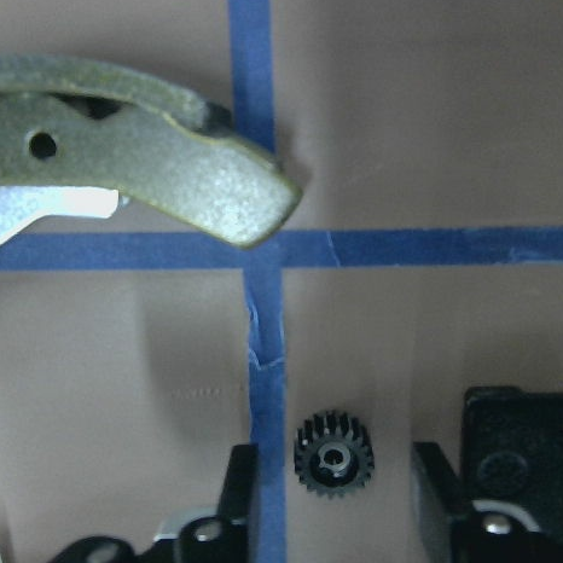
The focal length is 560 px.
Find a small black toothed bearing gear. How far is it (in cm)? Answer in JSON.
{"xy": [331, 448], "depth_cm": 15.4}
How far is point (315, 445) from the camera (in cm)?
15.3
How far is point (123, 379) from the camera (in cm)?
15.6
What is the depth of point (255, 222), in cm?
12.7
